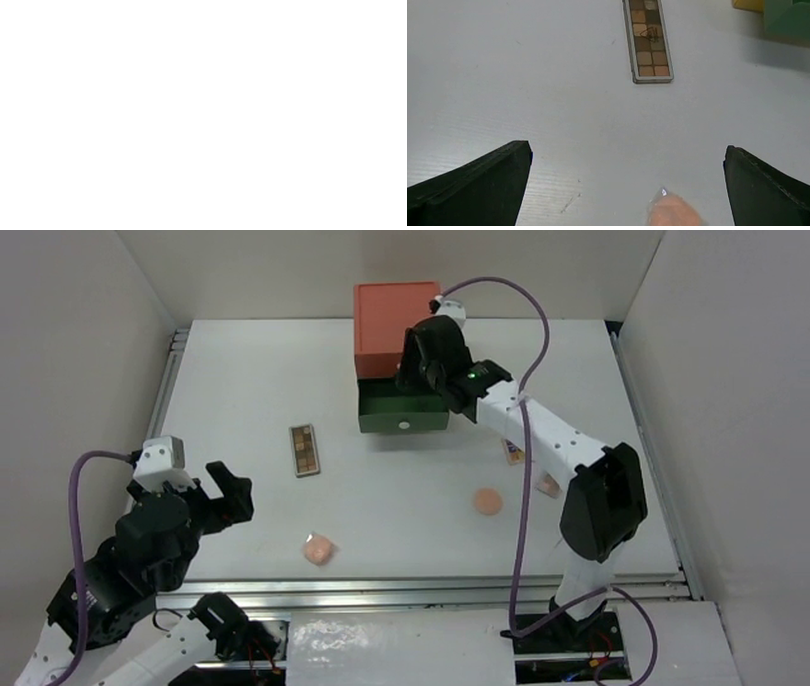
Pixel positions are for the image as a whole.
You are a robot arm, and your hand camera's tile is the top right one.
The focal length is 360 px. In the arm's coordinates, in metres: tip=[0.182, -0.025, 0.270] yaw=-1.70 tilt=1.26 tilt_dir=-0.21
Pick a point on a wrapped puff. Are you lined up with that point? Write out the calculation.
Wrapped puff: pixel (674, 223)
Where the gripper would land if it went straight down: (572, 211)
Gap right in the picture ≈ 0.111 m
Gap up in the picture ≈ -0.011 m
Picture right, in the arm's axes = (cos(yaw), sin(yaw)) = (cos(-1.70), sin(-1.70)) = (-0.129, -0.992)
Picture up, in the arm's axes = (-sin(yaw), cos(yaw)) = (0.992, -0.129)
Move = gap right × picture right + gap up × picture up = 0.111 × (-0.129, -0.992) + (-0.011) × (0.992, -0.129) = (-0.025, -0.109) m
New position = tip + move = (0.182, -0.025) + (-0.025, -0.109) = (0.157, -0.134) m
Length of the move = √((-0.025)² + (-0.109)²) = 0.112 m
Lined up (within 0.02 m)? 0.112 ≥ 0.02, so no
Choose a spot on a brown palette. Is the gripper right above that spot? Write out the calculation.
Brown palette: pixel (648, 50)
Where the gripper would land if it went straight down: (572, 211)
Gap right in the picture ≈ 0.081 m
Gap up in the picture ≈ 0.205 m
Picture right, in the arm's axes = (cos(yaw), sin(yaw)) = (cos(-1.70), sin(-1.70)) = (-0.129, -0.992)
Picture up, in the arm's axes = (-sin(yaw), cos(yaw)) = (0.992, -0.129)
Move = gap right × picture right + gap up × picture up = 0.081 × (-0.129, -0.992) + 0.205 × (0.992, -0.129) = (0.193, -0.107) m
New position = tip + move = (0.182, -0.025) + (0.193, -0.107) = (0.375, -0.132) m
Length of the move = √(0.193² + (-0.107)²) = 0.221 m
Lined up (within 0.02 m)? 0.221 ≥ 0.02, so no
